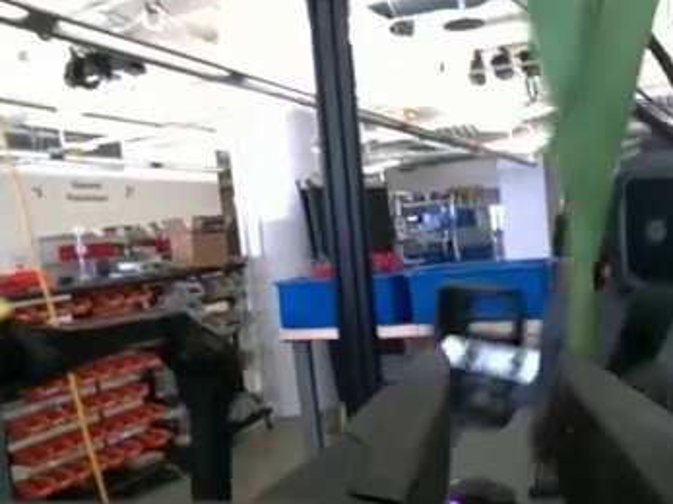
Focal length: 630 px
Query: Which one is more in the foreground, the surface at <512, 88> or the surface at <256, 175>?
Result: The surface at <256, 175>
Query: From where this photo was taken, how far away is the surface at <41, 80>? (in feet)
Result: 14.5 feet
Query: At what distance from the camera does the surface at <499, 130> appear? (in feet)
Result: 16.3 feet
